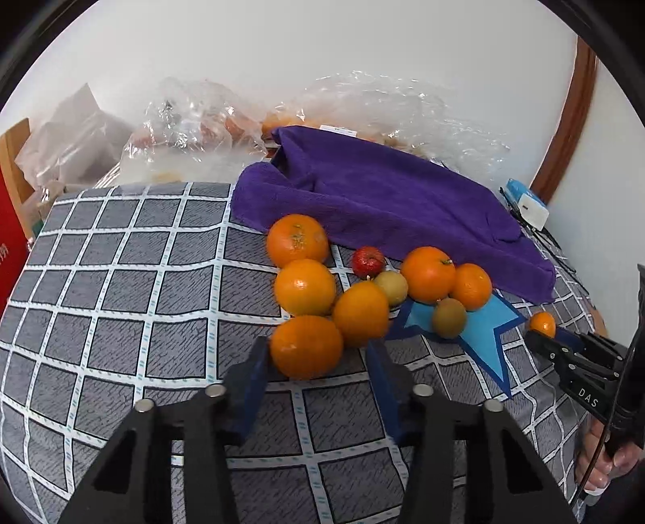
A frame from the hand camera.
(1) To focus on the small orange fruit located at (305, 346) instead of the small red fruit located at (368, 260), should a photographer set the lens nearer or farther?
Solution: nearer
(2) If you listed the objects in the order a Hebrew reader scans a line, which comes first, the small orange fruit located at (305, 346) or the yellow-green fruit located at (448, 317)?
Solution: the yellow-green fruit
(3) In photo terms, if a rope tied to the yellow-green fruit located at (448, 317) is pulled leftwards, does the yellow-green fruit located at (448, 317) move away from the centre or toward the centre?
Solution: toward the centre
